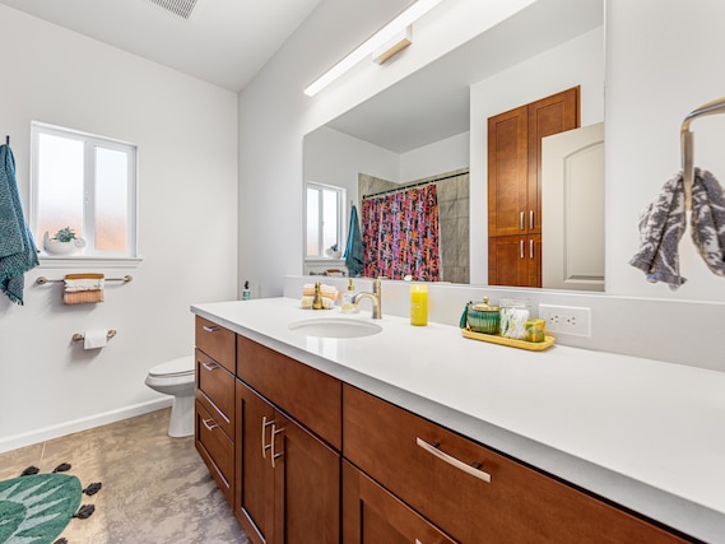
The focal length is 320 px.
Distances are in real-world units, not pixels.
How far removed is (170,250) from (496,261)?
2.38 meters

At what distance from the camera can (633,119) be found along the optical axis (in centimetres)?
89

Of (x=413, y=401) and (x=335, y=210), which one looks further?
(x=335, y=210)

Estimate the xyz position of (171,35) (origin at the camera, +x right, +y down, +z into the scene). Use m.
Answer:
(-1.28, -1.57, 2.08)

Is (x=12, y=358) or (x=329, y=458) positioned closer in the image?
(x=329, y=458)

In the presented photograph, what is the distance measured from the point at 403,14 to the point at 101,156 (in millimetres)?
2222

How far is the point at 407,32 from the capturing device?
1.36 meters

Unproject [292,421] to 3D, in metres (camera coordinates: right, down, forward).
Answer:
(-0.21, 0.43, 0.92)

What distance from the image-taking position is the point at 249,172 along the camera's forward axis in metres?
2.65

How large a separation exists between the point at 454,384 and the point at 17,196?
8.36ft

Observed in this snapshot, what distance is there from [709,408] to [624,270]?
17.3 inches

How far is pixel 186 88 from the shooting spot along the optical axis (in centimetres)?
252

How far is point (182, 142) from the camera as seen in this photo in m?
2.50

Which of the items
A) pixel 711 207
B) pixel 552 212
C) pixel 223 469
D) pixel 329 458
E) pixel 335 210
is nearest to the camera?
pixel 711 207

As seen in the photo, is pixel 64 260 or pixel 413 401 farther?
pixel 64 260

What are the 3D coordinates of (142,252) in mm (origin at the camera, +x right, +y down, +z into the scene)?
(-1640, -141, 2312)

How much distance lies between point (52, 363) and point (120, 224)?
101 centimetres

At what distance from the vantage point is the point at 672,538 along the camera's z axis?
0.36 metres

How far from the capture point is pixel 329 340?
97cm

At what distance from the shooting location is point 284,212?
2206 mm

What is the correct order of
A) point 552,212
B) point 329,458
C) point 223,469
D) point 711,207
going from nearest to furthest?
point 711,207
point 329,458
point 552,212
point 223,469

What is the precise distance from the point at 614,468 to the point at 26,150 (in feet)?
9.60

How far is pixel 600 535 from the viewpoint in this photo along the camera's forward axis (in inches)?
15.9
